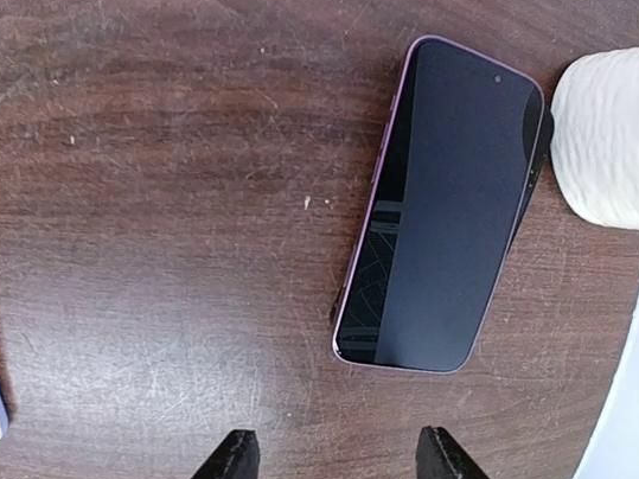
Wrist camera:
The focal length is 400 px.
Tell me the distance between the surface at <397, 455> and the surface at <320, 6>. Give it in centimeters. ~23.8 cm
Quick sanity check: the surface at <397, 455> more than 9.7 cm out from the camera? yes
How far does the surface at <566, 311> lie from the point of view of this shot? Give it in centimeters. ~21.3 cm
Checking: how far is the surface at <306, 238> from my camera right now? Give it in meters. ~0.174 m
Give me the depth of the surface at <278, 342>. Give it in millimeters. ~181 mm
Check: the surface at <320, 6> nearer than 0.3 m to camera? yes
